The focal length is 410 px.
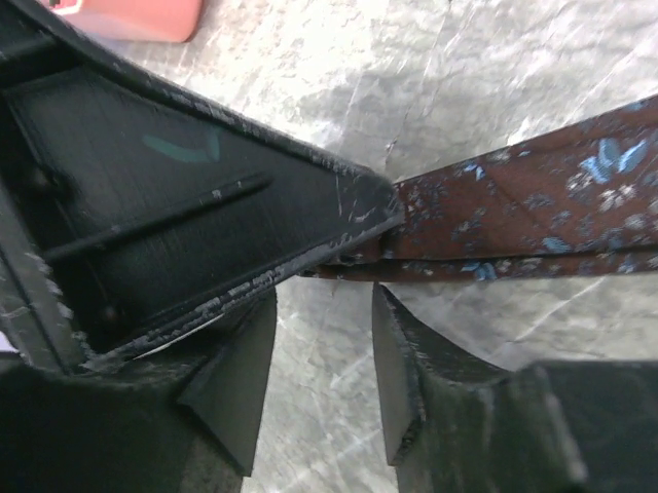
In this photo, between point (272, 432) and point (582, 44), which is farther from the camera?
point (272, 432)

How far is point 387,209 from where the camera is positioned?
10.7 centimetres

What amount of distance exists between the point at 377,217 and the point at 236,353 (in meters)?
0.05

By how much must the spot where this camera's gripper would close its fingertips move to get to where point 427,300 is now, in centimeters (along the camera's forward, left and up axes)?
(1.3, -4.1, -0.4)

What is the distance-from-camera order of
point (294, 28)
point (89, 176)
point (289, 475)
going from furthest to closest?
1. point (294, 28)
2. point (289, 475)
3. point (89, 176)

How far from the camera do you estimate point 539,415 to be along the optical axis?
0.108 feet

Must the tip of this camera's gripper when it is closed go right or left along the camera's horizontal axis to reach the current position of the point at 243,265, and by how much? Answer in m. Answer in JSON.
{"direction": "left", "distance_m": 0.017}

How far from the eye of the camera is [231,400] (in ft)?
0.30

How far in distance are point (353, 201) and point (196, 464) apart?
0.07 meters

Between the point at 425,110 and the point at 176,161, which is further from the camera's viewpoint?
the point at 425,110

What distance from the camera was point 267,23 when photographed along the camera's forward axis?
263 millimetres

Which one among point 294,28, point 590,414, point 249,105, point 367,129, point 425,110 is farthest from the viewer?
point 249,105

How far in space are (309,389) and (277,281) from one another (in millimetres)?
132

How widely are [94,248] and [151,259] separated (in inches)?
0.49

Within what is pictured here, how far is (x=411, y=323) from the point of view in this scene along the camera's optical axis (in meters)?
0.10

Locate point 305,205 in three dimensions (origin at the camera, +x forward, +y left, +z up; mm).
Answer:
(100, 8, 10)

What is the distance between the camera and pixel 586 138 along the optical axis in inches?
4.53

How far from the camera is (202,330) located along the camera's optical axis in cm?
9.9

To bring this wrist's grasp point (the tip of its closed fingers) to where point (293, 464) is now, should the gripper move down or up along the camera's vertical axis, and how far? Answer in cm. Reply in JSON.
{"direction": "down", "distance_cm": 10.0}

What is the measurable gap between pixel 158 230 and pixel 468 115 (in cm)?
12.0

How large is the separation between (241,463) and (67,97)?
0.09 metres

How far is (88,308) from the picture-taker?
0.08 metres

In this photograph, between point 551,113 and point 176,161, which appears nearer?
point 176,161

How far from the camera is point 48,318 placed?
7.3 cm

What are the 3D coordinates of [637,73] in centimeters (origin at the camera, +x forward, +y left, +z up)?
(11.6, -8.7, 5.0)

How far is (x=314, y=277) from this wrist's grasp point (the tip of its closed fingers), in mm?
63

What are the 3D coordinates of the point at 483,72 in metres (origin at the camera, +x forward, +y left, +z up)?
(0.151, -0.055, 0.065)
